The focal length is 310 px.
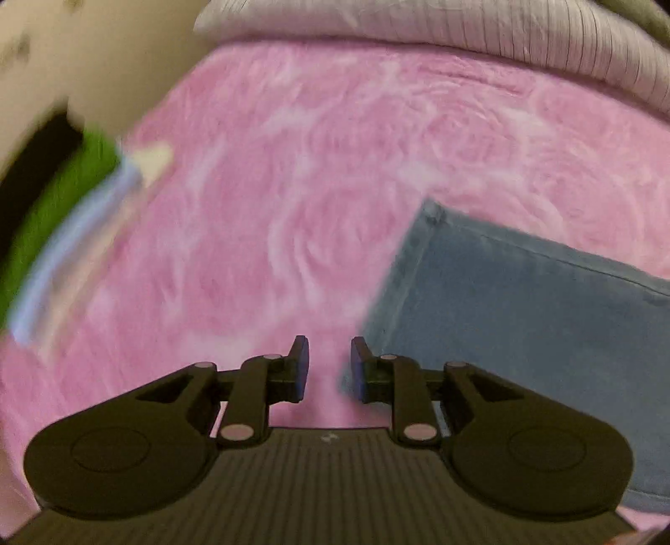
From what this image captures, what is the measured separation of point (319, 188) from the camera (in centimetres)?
28.0

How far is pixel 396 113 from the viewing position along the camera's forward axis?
30.3 cm

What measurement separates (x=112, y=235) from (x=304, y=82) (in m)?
0.327

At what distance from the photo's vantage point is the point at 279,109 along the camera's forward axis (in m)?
0.362

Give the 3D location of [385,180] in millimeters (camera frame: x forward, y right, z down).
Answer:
(265, 49, -78)

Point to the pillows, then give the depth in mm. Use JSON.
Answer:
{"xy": [460, 25], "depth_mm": 287}

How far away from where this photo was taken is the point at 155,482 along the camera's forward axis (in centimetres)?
4.1

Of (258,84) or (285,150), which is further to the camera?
(258,84)

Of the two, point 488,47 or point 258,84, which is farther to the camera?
point 258,84

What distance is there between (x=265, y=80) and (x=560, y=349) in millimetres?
497

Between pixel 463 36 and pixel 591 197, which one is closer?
pixel 591 197

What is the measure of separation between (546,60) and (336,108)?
0.963ft

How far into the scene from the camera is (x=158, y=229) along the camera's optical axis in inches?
12.44

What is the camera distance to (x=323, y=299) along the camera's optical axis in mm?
229

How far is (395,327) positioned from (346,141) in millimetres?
198

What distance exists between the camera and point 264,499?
1.68 inches

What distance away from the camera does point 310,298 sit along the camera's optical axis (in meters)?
0.232

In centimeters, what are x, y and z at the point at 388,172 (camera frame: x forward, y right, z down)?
(26.8, 5.3, -8.8)
